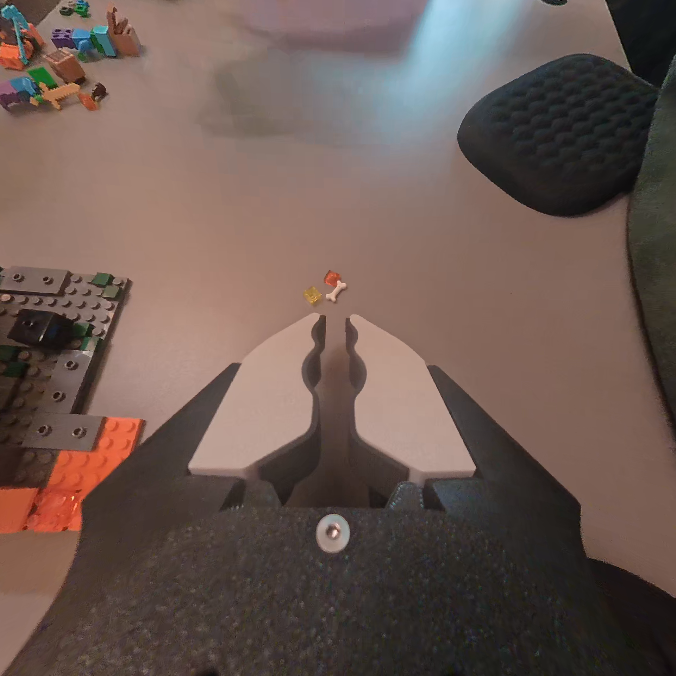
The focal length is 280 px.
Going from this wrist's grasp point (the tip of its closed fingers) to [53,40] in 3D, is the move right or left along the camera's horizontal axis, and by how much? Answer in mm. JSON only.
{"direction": "left", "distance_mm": 235}

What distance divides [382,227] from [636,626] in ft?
0.736

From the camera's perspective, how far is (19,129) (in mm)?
215

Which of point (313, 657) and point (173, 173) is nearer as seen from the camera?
point (313, 657)

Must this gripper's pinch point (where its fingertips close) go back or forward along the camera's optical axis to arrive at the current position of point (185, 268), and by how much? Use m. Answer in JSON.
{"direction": "forward", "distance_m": 0.035}

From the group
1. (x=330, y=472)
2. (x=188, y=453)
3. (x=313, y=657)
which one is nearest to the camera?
(x=313, y=657)

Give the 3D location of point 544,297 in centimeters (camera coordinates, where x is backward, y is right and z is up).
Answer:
(-18.3, 13.3, 2.6)

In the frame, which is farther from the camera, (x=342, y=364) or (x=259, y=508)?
(x=342, y=364)

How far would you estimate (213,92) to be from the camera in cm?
24.1

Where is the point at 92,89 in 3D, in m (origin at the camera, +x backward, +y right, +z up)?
(-0.230, -0.199, 0.201)

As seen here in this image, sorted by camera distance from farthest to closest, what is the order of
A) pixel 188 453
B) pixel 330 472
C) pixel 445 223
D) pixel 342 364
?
1. pixel 445 223
2. pixel 342 364
3. pixel 330 472
4. pixel 188 453

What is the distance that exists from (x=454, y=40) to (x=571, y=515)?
0.415m

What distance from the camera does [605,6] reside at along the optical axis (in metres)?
0.325

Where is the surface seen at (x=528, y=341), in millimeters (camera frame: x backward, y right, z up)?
(-171, 115, -2)

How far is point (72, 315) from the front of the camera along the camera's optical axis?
158mm

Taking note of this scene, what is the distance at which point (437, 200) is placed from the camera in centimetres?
20.9

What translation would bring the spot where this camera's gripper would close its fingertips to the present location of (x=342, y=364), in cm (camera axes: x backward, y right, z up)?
(-1.8, 0.4, -2.4)

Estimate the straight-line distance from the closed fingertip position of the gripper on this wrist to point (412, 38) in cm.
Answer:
33.4

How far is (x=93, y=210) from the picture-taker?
0.191 metres

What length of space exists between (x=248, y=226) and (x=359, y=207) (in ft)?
0.259

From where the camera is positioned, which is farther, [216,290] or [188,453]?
[216,290]

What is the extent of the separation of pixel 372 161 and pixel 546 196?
12.8 centimetres

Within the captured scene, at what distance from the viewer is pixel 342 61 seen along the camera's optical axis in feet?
0.871

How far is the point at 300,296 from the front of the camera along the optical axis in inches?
6.92

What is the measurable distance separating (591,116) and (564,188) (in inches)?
3.22

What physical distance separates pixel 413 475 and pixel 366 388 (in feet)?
0.093

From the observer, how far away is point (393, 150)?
226 millimetres
